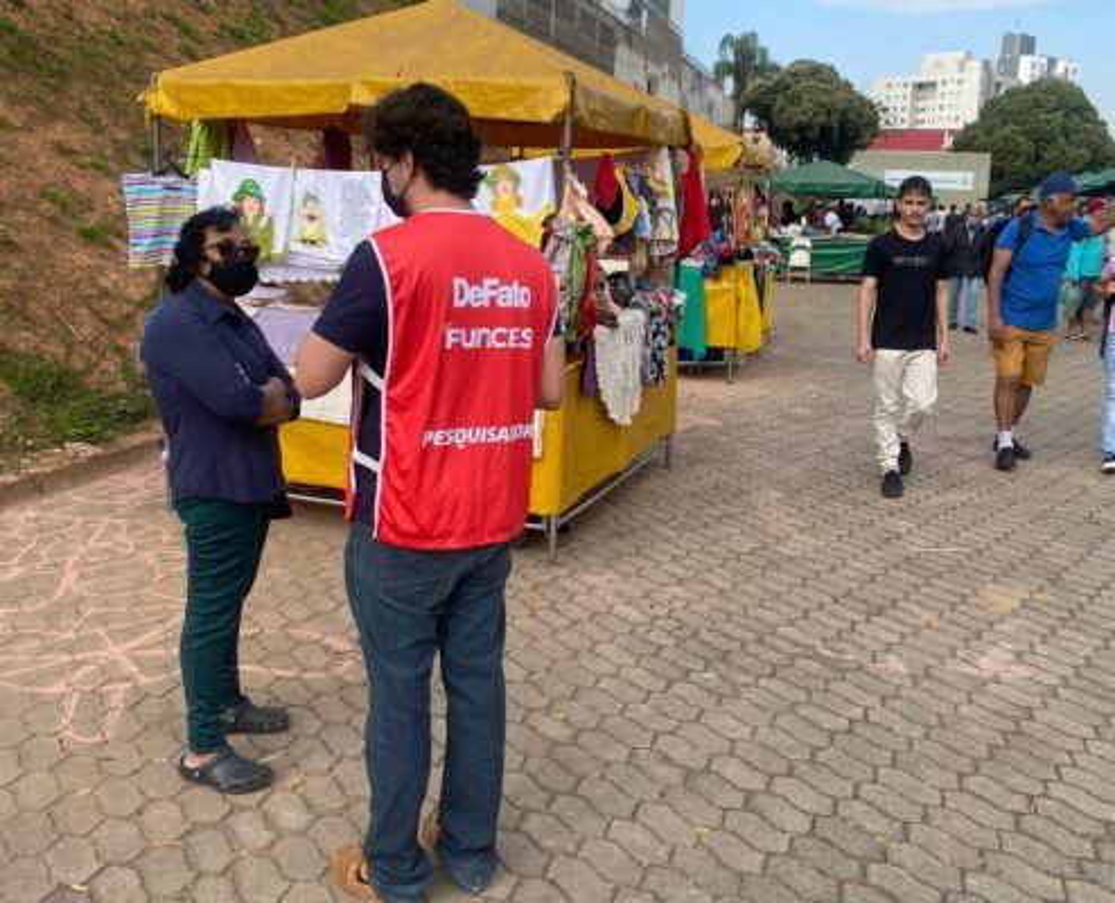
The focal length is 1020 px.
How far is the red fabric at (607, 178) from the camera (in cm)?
601.6
